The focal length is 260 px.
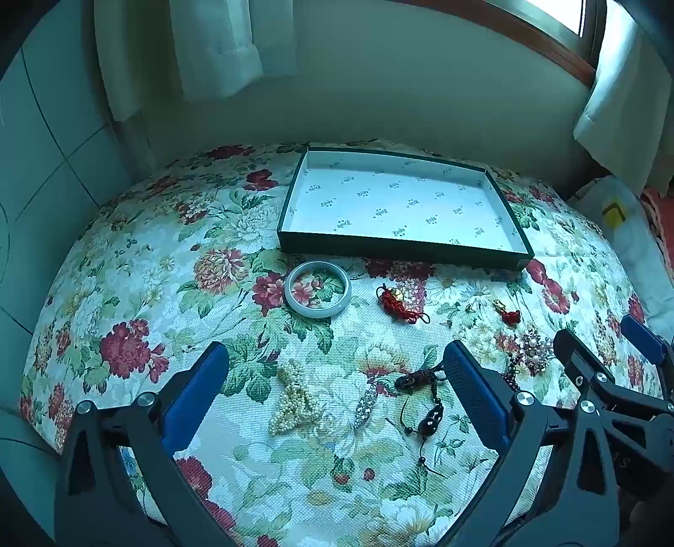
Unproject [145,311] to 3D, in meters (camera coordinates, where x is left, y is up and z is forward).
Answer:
(0.230, -0.048, 0.249)

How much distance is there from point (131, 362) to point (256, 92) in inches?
21.74

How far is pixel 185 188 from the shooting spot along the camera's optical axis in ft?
1.33

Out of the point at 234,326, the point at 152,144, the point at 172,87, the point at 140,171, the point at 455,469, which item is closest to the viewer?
the point at 455,469

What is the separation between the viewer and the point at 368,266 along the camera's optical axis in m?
0.30

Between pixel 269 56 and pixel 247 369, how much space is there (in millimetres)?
500

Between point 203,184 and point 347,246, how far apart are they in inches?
12.55

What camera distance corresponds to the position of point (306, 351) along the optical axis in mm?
236

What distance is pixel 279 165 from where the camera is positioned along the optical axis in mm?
467

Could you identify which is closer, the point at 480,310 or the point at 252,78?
the point at 480,310

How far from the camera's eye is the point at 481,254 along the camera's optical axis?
0.922ft

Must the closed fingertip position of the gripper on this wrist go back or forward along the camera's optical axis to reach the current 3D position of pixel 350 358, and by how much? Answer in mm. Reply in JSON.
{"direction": "forward", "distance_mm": 102}

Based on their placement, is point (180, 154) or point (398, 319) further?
point (180, 154)

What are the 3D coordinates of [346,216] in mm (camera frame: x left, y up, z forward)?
(-14, 74, 347)

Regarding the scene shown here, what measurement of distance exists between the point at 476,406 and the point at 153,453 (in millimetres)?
103

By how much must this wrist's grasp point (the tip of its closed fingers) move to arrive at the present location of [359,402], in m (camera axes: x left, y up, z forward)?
(-0.021, -0.078, 0.073)

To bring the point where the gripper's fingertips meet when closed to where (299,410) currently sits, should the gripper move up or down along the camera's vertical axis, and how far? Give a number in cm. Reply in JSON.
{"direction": "down", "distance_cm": 8.1}

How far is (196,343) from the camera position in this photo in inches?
9.14

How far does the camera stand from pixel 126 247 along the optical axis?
31.1cm

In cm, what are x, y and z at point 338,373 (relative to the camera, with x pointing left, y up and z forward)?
(-0.2, -9.3, 22.4)

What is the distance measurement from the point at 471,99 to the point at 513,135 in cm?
16.7

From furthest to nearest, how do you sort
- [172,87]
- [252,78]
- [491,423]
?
[172,87]
[252,78]
[491,423]

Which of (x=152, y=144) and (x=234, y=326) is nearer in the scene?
(x=234, y=326)

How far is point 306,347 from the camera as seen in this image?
239 mm

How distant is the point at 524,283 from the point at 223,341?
379 mm

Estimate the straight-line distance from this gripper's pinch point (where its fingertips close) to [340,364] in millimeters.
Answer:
111

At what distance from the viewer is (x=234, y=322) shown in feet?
0.82
